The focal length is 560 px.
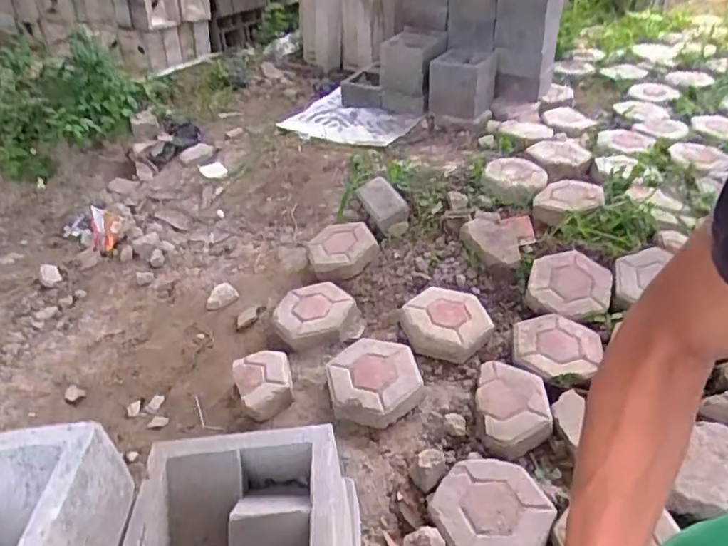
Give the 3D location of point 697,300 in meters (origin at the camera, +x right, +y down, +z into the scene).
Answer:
(0.212, 0.017, 0.355)

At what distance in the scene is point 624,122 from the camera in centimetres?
207.9

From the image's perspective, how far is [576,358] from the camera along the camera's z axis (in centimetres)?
123.9

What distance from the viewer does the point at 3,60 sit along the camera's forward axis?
177.4cm

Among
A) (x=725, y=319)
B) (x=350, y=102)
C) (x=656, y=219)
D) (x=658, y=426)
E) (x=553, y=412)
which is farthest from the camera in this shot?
(x=350, y=102)

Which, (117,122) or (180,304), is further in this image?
(117,122)

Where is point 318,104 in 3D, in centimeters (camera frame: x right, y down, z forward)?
(-19.2, -70.3, 233.0)

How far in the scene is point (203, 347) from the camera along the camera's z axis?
4.726 ft

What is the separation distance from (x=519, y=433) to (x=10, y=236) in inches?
63.18

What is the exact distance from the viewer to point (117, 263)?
1.659 meters

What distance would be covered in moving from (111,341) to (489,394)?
0.952 meters

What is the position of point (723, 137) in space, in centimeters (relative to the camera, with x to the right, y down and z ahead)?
(127.1, -48.0, 197.6)

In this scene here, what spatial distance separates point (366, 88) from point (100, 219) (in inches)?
45.12

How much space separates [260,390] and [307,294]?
0.318 m

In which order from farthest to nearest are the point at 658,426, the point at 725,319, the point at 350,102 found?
1. the point at 350,102
2. the point at 658,426
3. the point at 725,319

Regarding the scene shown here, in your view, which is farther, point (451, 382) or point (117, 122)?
point (117, 122)

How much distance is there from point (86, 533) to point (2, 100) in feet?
5.982

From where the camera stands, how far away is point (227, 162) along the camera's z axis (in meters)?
1.914

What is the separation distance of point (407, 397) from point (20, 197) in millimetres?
1454

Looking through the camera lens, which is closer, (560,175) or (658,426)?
(658,426)

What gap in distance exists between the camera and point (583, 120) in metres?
2.147

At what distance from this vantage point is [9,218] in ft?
5.790

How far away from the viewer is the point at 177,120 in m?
2.042
